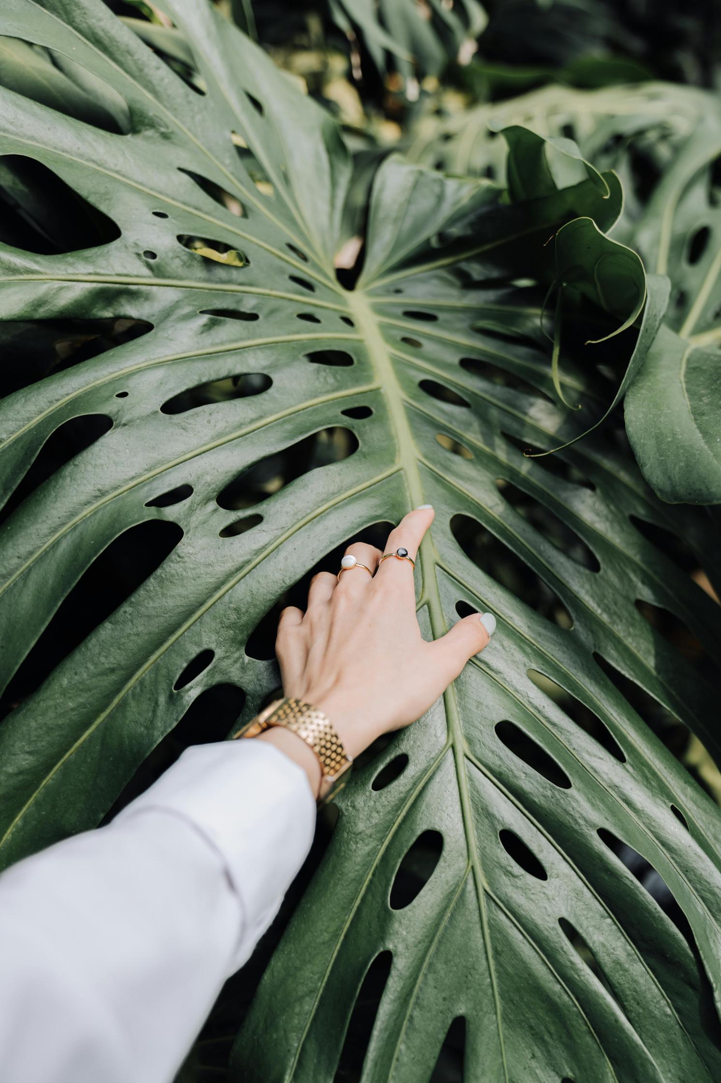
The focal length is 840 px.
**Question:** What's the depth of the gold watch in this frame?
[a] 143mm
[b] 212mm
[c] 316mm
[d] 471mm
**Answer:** d

